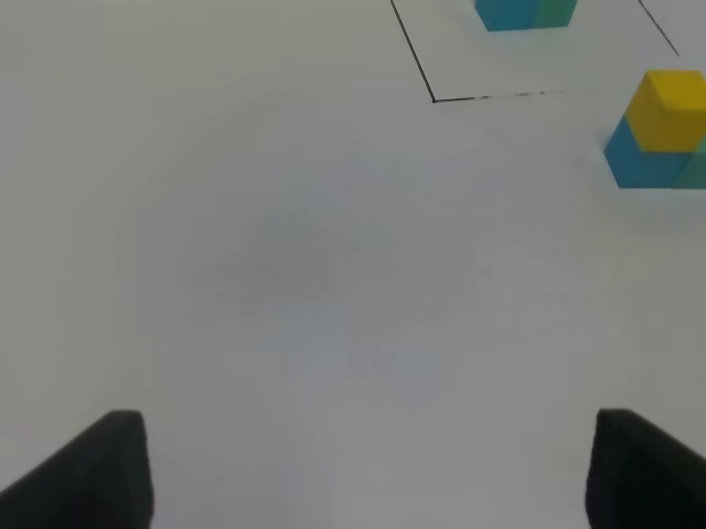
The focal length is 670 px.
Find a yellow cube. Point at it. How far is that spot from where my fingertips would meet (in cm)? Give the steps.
Where the fingertips would meet: at (377, 431), depth ≈ 12.4 cm
Yellow cube: at (667, 107), depth ≈ 44.5 cm
Forward = object depth - fingertip depth = 44.5 - 12.4 = 32.1 cm
Right of the fingertips ≈ 20.0 cm
Down from the fingertips ≈ -13.6 cm
Distance = √(forward² + right² + down²) = √(32.1² + 20.0² + (-13.6)²) = 40.2 cm
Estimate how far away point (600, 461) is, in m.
0.118
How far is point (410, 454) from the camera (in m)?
0.359
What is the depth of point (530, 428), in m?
0.376
